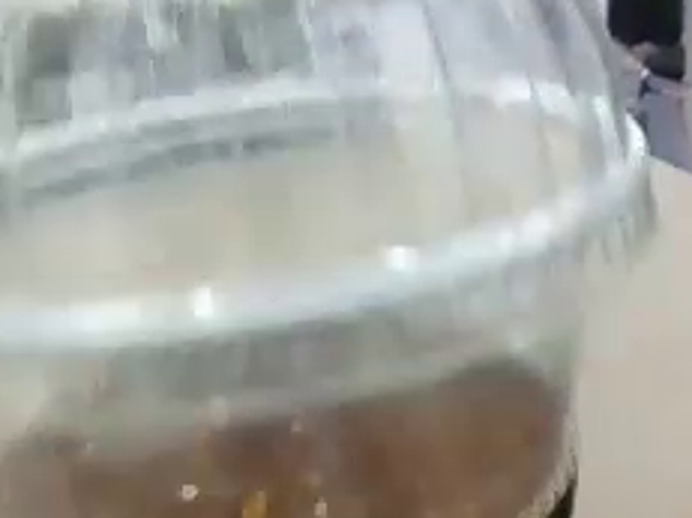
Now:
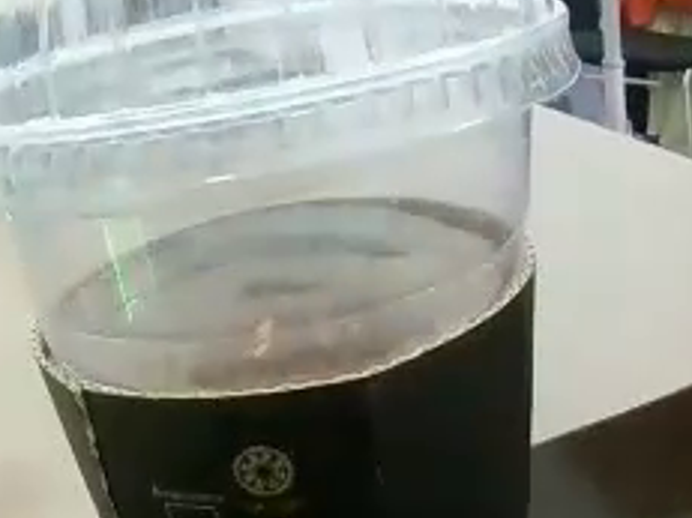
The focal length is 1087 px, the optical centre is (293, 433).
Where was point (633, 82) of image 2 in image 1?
out of view
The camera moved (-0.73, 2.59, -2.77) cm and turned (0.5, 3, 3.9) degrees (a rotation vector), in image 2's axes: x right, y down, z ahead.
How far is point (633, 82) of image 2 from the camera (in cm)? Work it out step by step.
In image 1: out of view, so can't triangulate
Depth by eye ≈ 282.9 cm
